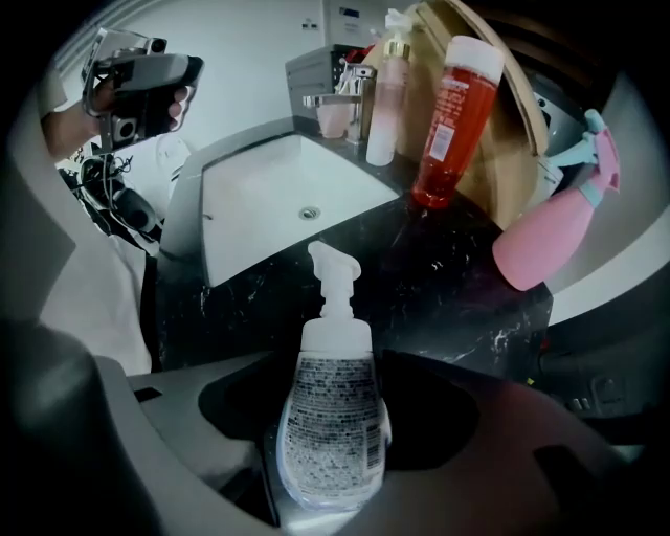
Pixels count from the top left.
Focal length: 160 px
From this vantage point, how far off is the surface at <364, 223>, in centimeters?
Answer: 19 cm, roughly.
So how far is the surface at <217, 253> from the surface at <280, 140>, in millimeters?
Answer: 425 mm or so.
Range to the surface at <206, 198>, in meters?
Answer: It's about 0.26 m away.
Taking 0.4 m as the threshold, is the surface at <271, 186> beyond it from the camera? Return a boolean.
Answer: False
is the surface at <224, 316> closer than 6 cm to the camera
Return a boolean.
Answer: False
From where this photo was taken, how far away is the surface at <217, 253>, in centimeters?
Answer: It's about 19 cm away.
